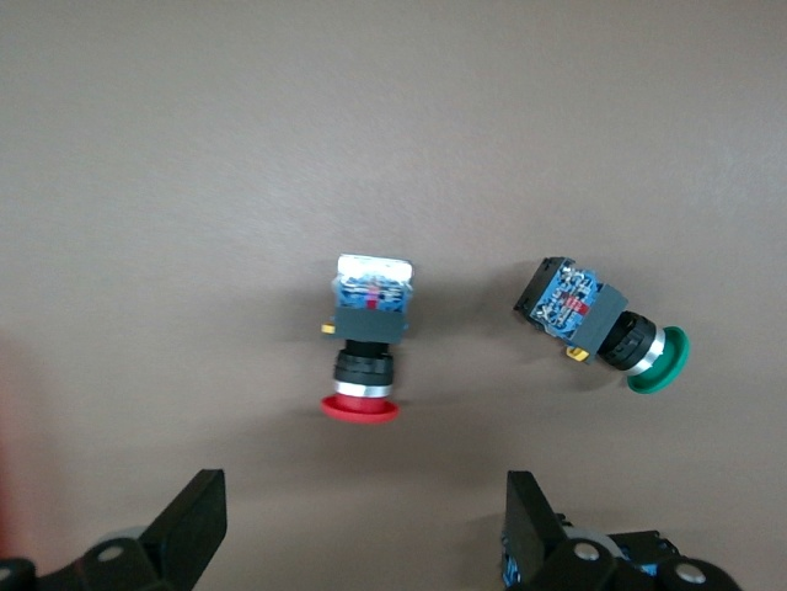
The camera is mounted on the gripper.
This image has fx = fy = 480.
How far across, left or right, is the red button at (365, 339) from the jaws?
Probably 4 mm left.

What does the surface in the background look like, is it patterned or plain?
It is a plain greyish-beige surface with soft shadows and no bold pattern.

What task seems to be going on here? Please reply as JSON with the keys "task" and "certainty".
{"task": "reaching toward push-button switches on a plain surface, perhaps to pick one up", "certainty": "low"}

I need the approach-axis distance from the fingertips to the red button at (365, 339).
About 60 mm along the axis.

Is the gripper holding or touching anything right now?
No, its black jaws are open and don't appear to be holding anything.

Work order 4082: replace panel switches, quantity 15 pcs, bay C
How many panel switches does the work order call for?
The work order calls for 15 pcs.

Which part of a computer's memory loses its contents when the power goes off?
RAM

